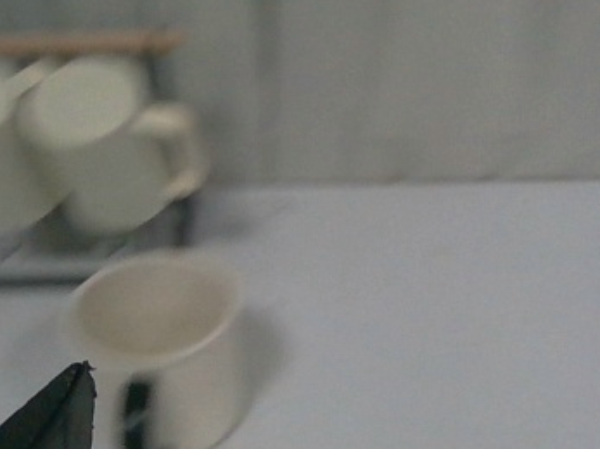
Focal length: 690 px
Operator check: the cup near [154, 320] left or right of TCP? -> Left.
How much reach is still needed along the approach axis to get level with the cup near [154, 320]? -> About 277 mm.
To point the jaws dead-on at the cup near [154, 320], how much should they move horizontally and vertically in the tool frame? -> 98 mm left, then 216 mm down.
